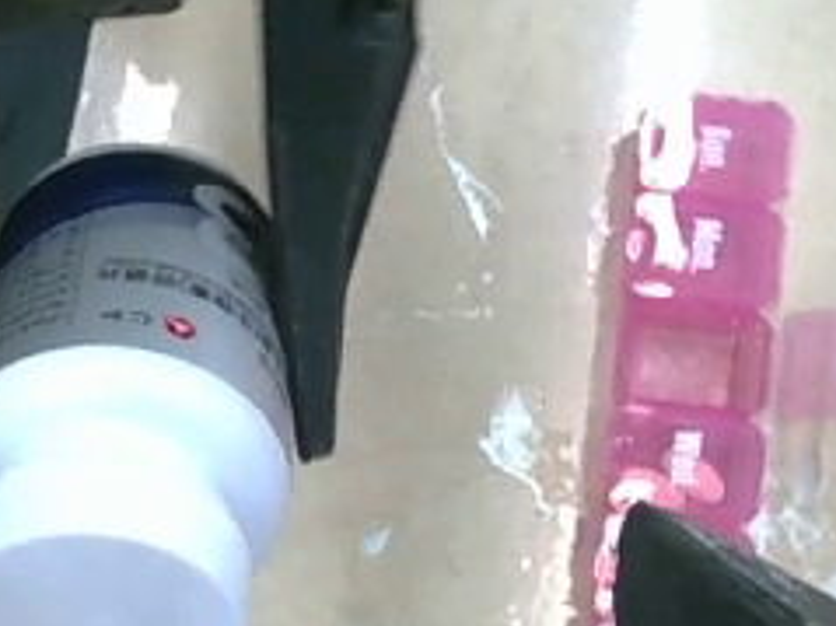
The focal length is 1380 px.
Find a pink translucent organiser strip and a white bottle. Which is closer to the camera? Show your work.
Pink translucent organiser strip: at (697, 264), depth ≈ 36.2 cm
White bottle: at (113, 456), depth ≈ 17.5 cm
Depths: 17.5 < 36.2
Answer: white bottle
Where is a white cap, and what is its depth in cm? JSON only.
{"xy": [99, 578], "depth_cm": 17.0}
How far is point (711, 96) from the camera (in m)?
0.368
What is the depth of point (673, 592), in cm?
12.8
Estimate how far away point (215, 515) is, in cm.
17.5
